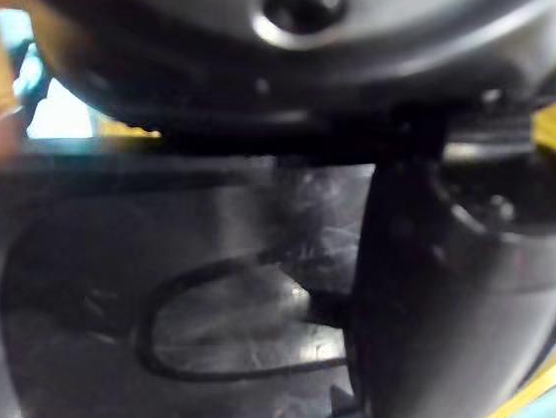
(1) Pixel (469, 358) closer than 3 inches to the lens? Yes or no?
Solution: yes
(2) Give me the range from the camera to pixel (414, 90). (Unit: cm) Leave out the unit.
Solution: 4.7
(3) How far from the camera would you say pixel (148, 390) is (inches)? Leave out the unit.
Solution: 3.4
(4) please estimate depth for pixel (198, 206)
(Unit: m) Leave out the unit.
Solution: 0.073
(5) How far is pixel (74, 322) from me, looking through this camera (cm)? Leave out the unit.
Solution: 7.5
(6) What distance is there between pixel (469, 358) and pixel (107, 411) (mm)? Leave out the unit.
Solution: 95
